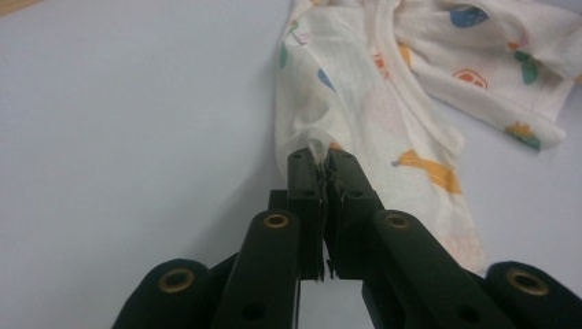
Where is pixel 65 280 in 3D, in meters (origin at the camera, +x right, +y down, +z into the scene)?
(-0.097, 0.050, 0.127)

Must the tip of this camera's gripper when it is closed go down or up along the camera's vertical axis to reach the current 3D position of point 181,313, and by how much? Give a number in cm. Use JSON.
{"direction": "down", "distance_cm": 1.8}

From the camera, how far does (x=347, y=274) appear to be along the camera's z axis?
8.1cm

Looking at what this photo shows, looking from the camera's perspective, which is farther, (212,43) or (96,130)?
(212,43)

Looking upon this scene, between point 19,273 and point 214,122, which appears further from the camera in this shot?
point 214,122

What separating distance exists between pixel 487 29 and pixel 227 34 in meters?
0.18

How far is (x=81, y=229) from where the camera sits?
13.8 centimetres

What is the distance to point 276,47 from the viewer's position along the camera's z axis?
0.21 meters

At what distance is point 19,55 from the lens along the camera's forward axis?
191 millimetres

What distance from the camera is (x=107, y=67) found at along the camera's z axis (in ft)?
0.63

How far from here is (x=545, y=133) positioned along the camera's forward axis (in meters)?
0.18

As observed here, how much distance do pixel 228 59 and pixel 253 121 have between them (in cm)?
5.6

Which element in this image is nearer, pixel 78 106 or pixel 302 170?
pixel 302 170

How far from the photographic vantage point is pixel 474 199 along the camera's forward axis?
6.32 inches

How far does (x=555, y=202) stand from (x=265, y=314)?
18.9 centimetres

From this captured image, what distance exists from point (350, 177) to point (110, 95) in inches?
6.42

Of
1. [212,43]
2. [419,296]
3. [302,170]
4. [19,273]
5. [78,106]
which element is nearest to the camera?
[419,296]

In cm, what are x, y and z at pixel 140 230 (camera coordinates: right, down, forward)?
(-7.1, 3.1, 14.0)

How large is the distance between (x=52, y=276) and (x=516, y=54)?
0.966 feet

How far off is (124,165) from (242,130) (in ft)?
0.21

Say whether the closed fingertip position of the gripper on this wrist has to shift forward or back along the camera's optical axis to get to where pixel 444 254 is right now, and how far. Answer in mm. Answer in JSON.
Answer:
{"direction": "back", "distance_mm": 52}

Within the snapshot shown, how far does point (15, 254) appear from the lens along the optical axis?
0.13 m

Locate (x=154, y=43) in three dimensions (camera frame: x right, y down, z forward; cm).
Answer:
(-9.5, -8.5, 20.6)

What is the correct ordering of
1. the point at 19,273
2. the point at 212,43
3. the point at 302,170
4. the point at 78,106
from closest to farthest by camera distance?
1. the point at 302,170
2. the point at 19,273
3. the point at 78,106
4. the point at 212,43

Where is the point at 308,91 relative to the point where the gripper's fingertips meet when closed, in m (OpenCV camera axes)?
(0.000, -0.049, 0.053)

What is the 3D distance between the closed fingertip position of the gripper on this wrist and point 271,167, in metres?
0.05

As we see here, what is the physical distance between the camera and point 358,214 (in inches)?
3.08
